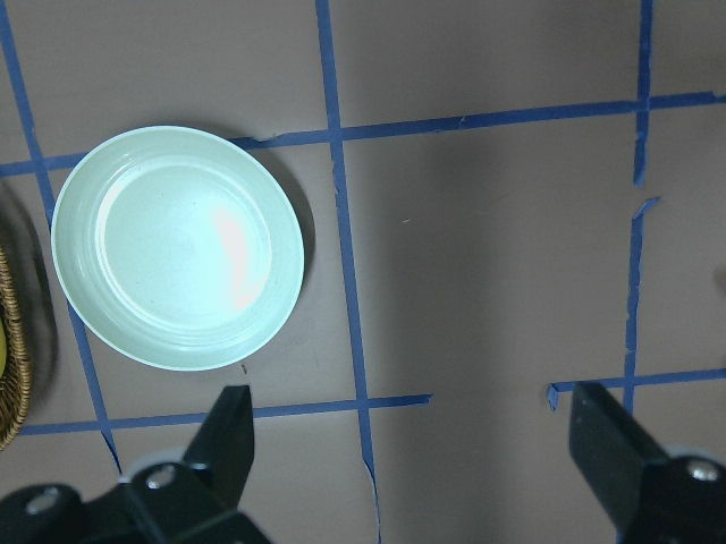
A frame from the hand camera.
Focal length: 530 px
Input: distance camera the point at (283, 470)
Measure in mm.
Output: 496 millimeters
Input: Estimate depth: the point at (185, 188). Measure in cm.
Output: 41.8 centimeters
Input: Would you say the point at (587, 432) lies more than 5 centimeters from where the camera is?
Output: yes
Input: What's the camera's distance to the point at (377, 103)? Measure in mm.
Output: 405 millimeters
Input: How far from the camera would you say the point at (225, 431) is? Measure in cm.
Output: 12.0 centimeters
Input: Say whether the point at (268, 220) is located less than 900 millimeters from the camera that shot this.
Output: yes
